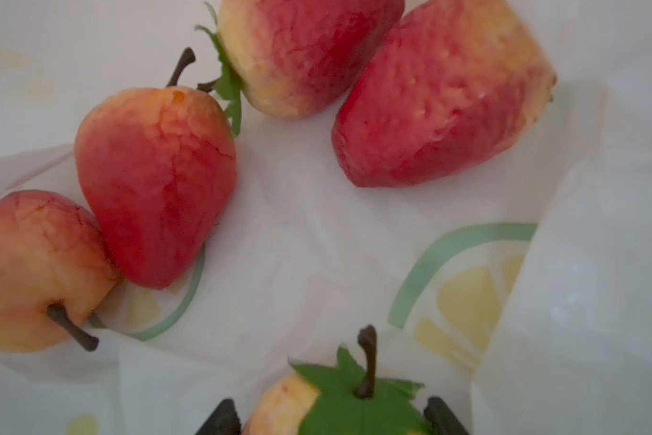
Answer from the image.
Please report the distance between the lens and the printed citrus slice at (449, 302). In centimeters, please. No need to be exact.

It's about 12 centimeters away.

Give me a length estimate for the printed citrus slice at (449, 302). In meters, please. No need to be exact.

I'd guess 0.05 meters.

